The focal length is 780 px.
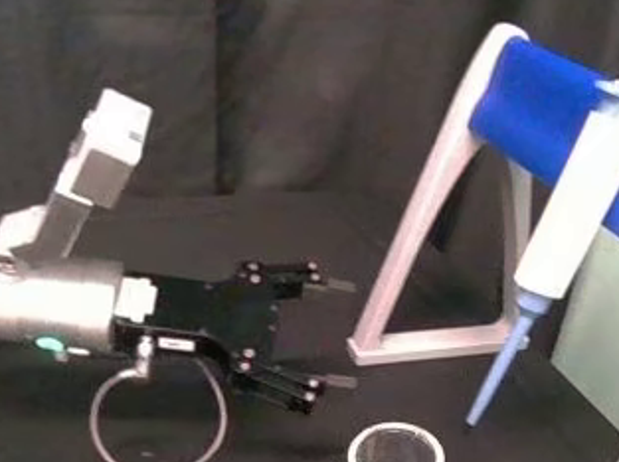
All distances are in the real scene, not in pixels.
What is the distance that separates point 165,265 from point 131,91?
0.649 ft

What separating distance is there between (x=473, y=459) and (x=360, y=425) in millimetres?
87

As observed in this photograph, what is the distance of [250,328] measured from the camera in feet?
1.55

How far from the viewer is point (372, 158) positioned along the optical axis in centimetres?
96.1

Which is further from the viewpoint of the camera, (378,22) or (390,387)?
(378,22)

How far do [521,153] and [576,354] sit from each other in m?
0.66

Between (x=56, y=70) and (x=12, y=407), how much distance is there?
39.2 cm

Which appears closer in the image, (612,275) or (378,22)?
(378,22)

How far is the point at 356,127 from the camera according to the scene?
93.7 cm

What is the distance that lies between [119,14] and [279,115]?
204 millimetres

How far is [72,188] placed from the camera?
382 mm

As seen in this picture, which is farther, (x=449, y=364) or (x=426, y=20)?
(x=426, y=20)

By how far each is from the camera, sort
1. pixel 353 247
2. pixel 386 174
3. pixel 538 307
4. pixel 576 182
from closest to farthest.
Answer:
1. pixel 576 182
2. pixel 538 307
3. pixel 353 247
4. pixel 386 174

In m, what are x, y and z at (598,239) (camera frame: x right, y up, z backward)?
(0.382, -0.012, -1.022)

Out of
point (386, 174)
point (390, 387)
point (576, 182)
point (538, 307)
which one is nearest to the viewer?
point (576, 182)

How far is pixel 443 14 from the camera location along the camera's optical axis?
88.9cm

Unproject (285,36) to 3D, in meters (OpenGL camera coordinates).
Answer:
(-0.025, 0.208, -0.869)

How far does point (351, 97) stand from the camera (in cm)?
91.7

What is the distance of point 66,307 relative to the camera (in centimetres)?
45.1

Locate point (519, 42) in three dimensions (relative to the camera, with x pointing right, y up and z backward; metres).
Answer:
(0.142, 0.127, -0.539)

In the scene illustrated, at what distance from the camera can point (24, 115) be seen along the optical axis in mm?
828

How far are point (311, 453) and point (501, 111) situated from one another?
0.27 m

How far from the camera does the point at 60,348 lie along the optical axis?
0.47m
